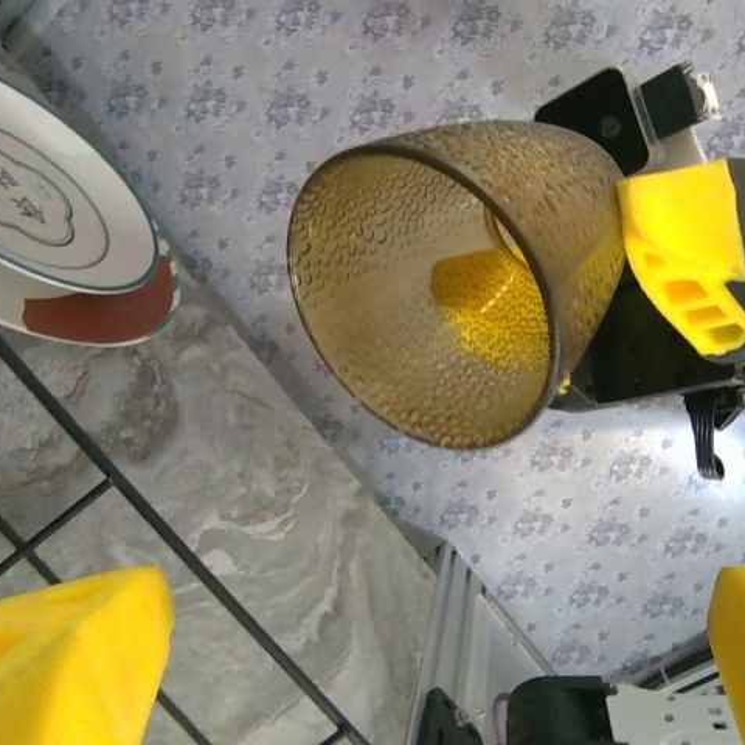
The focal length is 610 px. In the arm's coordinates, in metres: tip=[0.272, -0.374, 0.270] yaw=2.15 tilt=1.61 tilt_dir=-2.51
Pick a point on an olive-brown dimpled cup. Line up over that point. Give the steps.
Olive-brown dimpled cup: pixel (457, 249)
Spot straight below the gripper: left of the picture
Error right in the picture ~ -0.022 m (measured in the arm's xy plane; from this camera angle, the point appears right of the landing spot)
Error up in the picture ~ 0.112 m
Picture right, in the arm's axes = (cos(yaw), sin(yaw)) = (cos(2.15), sin(2.15)) = (-0.547, 0.837)
Picture up, in the arm's axes = (-sin(yaw), cos(yaw)) = (-0.837, -0.547)
Move = error right * picture right + error up * picture up = -0.022 * (-0.547, 0.837) + 0.112 * (-0.837, -0.547) = (-0.082, -0.080) m
Goal = tip + move = (0.272, -0.374) + (-0.082, -0.080) = (0.190, -0.454) m
Distance to move = sqrt((-0.082)**2 + (-0.080)**2) = 0.115 m
Lined up before moving (within 0.02 m)? 0.115 >= 0.02, so no
